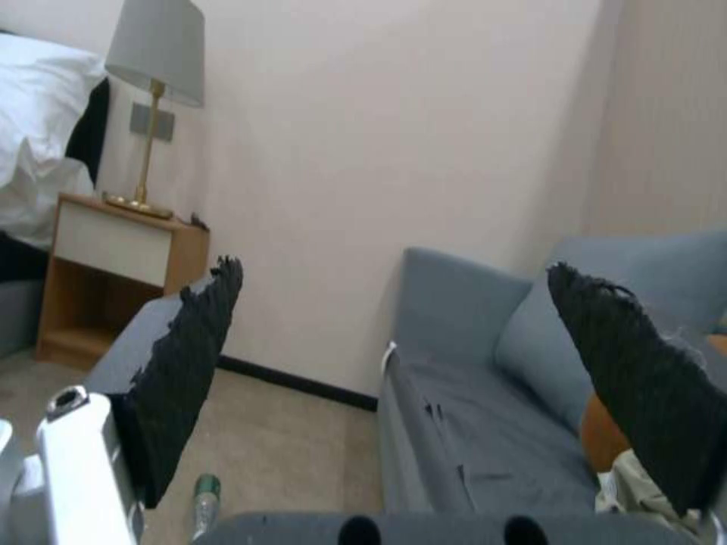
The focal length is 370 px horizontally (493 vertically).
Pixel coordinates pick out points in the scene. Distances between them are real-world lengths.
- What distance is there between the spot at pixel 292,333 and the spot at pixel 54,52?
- 4.0 feet
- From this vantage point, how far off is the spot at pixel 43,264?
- 4.3 feet
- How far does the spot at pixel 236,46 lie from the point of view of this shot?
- 5.2 feet
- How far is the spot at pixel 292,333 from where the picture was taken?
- 5.3 feet
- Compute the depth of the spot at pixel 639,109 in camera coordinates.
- 4.7 feet
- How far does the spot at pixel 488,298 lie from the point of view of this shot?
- 4.8 feet
